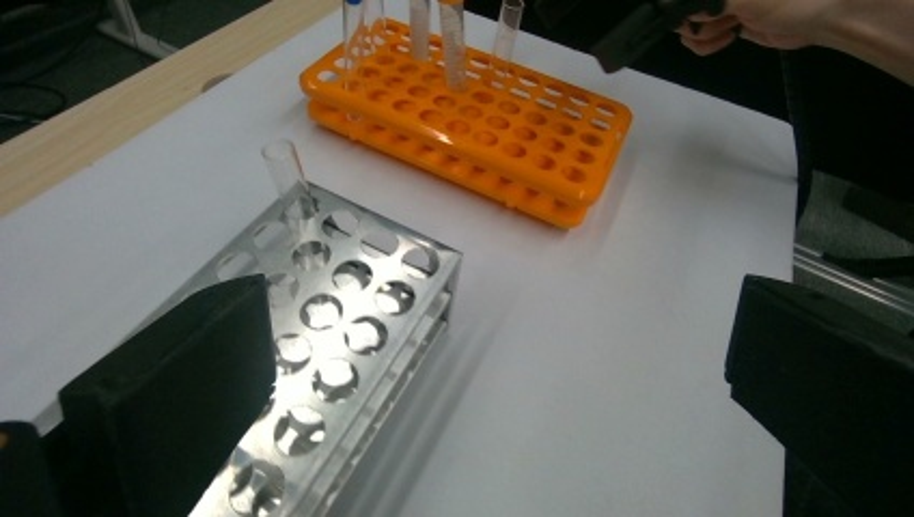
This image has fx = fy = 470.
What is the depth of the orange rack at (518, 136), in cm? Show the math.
Physical span ≈ 23.8 cm
Edges: (324, 58), (608, 172)
Span in the image = √((608 - 324)² + (172 - 58)²) = 306 px
Distance from the camera = focal length · physical span / span in the image = 470 · 23.8 / 306 = 36.6 cm
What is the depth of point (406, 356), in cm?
23.1
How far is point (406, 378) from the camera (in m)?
0.255
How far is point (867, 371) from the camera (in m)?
0.062
